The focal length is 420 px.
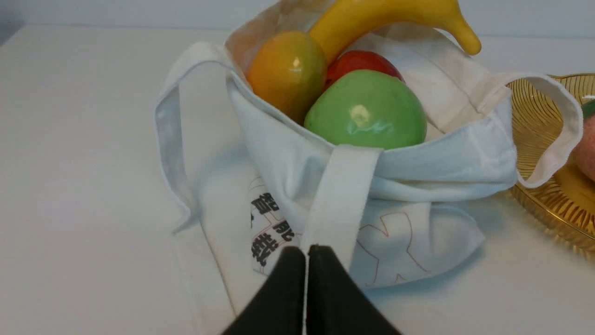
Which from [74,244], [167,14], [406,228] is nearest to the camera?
[406,228]

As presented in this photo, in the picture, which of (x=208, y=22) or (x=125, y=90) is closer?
(x=125, y=90)

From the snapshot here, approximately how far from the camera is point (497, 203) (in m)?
0.33

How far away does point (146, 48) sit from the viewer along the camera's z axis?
47.8 cm

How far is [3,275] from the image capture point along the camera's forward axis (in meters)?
0.26

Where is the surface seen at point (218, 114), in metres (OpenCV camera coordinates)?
(-0.075, -0.054, 0.392)

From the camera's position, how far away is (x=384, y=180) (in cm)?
22.7

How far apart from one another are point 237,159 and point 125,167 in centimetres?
8.8

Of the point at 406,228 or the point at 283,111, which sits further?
the point at 283,111

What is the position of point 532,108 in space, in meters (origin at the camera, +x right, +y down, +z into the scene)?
(0.214, -0.059, 0.387)

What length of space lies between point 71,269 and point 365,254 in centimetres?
18.1

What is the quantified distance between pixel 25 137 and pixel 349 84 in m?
0.28

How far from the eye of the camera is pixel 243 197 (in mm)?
315

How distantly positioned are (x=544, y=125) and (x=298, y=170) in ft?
0.90

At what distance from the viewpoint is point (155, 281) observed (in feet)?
0.85

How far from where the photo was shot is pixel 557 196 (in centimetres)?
32.0

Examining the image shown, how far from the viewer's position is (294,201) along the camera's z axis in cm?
21.9

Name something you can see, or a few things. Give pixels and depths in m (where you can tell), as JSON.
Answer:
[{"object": "cloth bag", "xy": [418, 163], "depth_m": 0.220}, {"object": "strap", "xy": [341, 195]}]
